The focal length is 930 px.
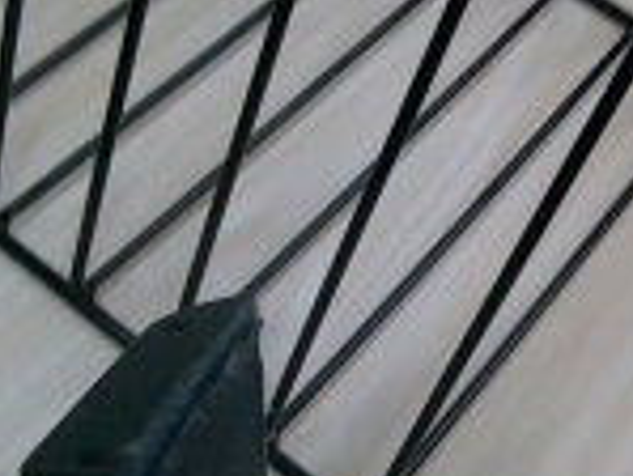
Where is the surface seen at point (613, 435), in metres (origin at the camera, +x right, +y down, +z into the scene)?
(0.079, 0.053, 0.235)

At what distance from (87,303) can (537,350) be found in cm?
11.9

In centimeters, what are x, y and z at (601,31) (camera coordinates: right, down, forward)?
(9.7, -7.0, 30.8)

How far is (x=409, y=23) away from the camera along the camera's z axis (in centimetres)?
30.8

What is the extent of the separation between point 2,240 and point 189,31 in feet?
0.294

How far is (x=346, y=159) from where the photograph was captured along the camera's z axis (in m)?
0.280

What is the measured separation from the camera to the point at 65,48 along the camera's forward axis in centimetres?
29.6

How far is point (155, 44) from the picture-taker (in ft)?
0.988

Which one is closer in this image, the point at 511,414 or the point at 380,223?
the point at 511,414

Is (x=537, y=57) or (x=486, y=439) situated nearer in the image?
(x=486, y=439)

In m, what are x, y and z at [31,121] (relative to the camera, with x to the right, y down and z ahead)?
(-0.080, -0.033, 0.285)

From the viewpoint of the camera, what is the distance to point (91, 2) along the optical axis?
309mm

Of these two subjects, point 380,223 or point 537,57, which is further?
point 537,57

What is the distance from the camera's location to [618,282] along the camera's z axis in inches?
10.19

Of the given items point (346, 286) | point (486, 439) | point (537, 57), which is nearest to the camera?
point (486, 439)

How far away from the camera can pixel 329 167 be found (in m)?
0.278

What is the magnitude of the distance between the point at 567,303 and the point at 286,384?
8.9 centimetres

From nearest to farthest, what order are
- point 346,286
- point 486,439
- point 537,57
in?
point 486,439 → point 346,286 → point 537,57

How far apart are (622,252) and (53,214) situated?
0.529 feet

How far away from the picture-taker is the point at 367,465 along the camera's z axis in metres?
0.232

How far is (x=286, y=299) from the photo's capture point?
0.837 feet

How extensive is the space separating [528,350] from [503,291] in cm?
8.0

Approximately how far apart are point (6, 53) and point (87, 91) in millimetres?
58
